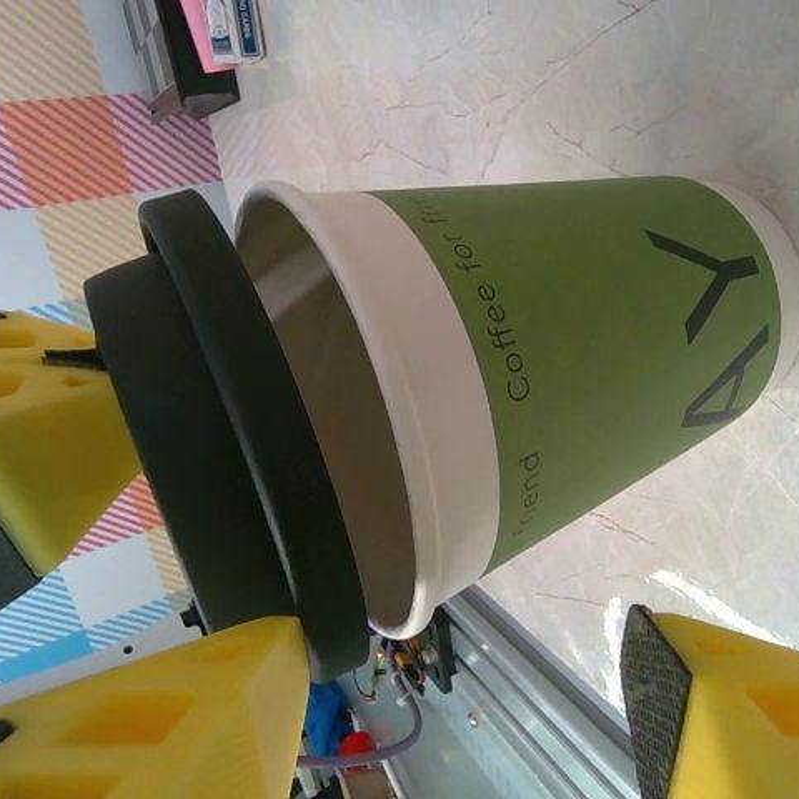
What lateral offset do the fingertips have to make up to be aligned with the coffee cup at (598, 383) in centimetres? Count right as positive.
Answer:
2.2
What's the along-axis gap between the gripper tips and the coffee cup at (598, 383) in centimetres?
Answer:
3.1
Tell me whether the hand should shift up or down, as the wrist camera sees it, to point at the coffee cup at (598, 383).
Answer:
up
